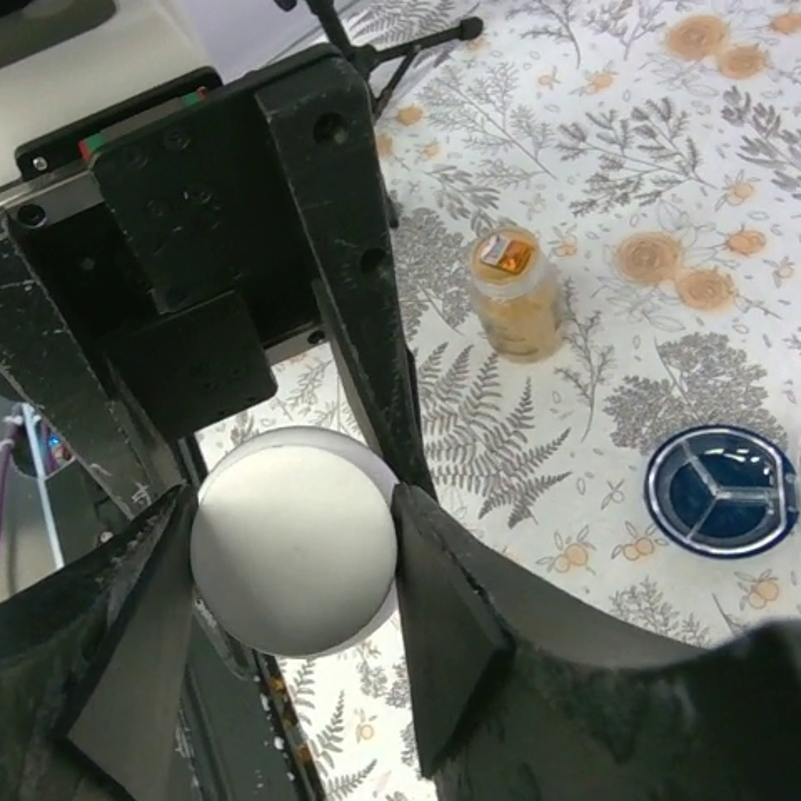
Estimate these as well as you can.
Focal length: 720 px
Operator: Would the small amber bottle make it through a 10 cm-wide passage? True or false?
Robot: True.
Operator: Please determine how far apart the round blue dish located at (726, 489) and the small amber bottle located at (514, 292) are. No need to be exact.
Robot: My estimate is 16 cm.
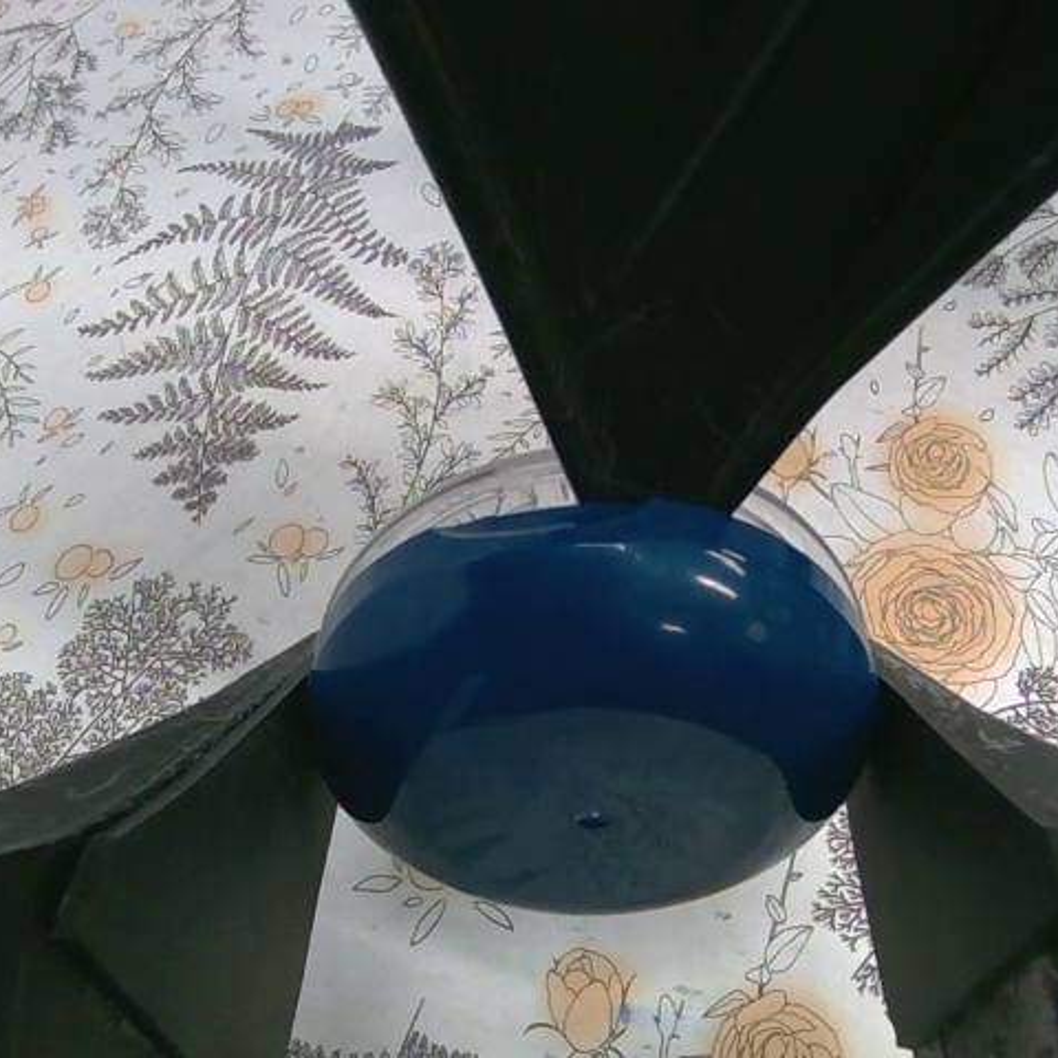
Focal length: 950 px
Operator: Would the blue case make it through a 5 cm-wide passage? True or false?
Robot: False.
